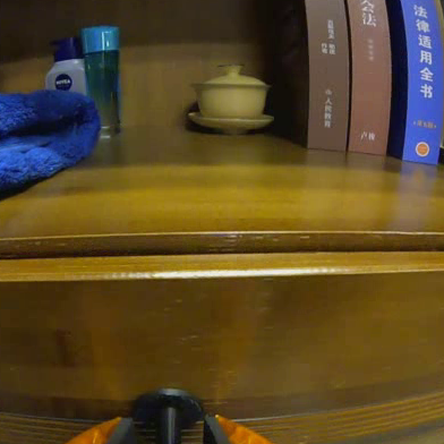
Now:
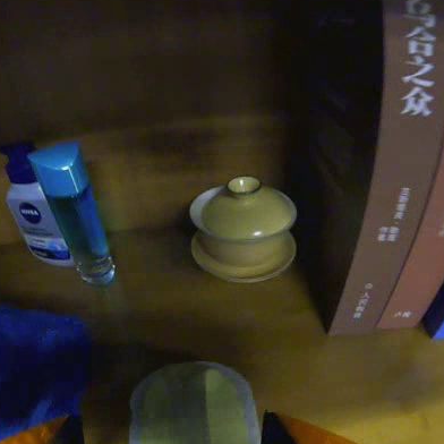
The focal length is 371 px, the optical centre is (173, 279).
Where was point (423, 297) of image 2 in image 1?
[380, 118]
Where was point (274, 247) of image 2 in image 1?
[254, 99]
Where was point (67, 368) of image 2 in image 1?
[80, 123]
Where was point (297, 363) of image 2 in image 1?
[281, 153]
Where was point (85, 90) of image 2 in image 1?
[123, 19]
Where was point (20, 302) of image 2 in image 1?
hidden
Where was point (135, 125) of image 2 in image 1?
[153, 45]
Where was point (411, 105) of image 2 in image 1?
out of view
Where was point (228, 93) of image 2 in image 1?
[221, 29]
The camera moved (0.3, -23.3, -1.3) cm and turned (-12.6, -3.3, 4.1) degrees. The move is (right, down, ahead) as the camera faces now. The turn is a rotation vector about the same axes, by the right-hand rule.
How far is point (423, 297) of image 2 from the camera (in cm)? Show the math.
Same point in image 1: (380, 118)
Lens distortion: too large to triangulate
Depth by eye ≈ 21.3 cm
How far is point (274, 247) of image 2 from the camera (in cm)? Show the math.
Same point in image 1: (254, 99)
Lens distortion: too large to triangulate
Depth by eye ≈ 27.5 cm
